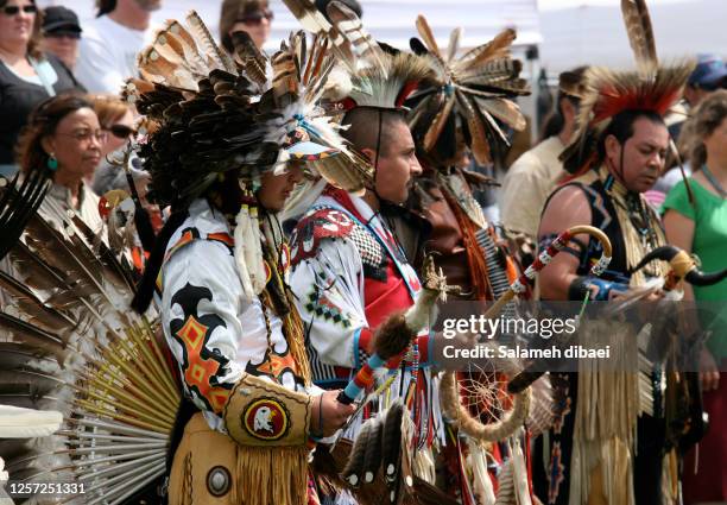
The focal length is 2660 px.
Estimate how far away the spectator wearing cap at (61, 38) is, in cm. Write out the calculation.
Opposite edges: (67, 7), (64, 65)
Real size ~ 30.2 cm
Apparent size = sqrt((67 - 64)**2 + (65 - 7)**2) = 58 px
Distance = focal length * real size / apparent size = 2660 * 30.2 / 58 = 1385.0 cm
